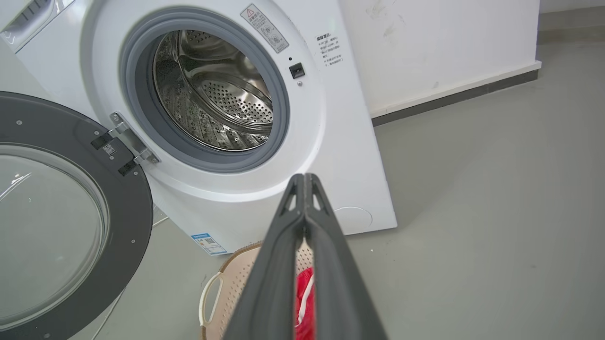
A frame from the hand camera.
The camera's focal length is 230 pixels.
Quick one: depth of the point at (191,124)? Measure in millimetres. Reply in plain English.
The point at (191,124) is at a depth of 768 millimetres.

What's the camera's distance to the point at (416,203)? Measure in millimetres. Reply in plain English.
Looking through the camera, the point at (416,203) is about 678 millimetres away.

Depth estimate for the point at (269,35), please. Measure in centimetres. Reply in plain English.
Seen from the camera, the point at (269,35) lies at a depth of 38 centimetres.

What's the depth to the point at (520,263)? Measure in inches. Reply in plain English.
From the lens, the point at (520,263) is about 18 inches away.

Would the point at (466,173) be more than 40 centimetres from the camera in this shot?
yes

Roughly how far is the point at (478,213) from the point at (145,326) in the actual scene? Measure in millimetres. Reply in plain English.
The point at (478,213) and the point at (145,326) sit about 1031 millimetres from each other.

